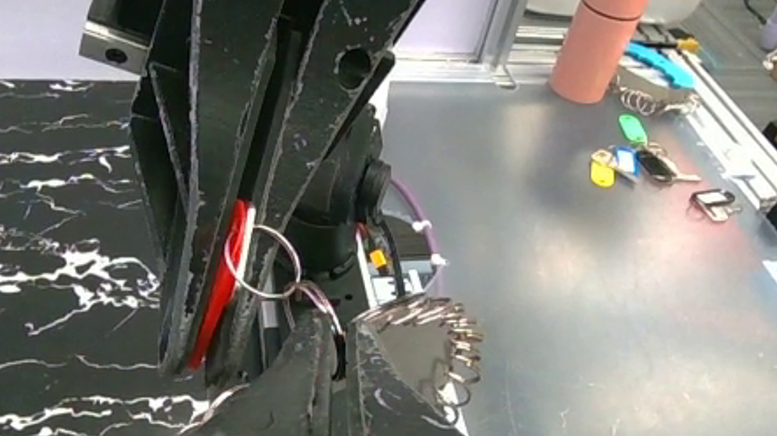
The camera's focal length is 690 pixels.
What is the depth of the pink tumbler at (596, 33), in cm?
72.6
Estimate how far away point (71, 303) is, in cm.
49.6
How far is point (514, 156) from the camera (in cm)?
68.7
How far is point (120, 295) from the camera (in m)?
0.507
